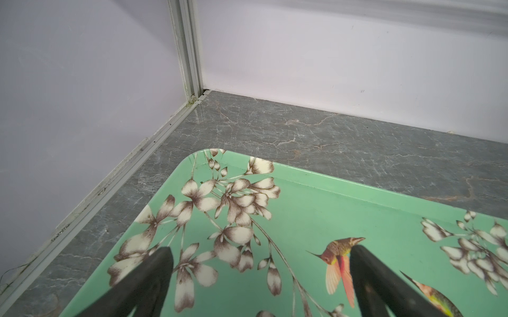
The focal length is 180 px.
(1) What's the left-right and up-down distance between where the gripper is pointing and the green tray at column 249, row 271? Use a full sentence.
Solution: The planar move that aligns the end effector with the green tray is 0.6 centimeters to the left and 8.0 centimeters down.
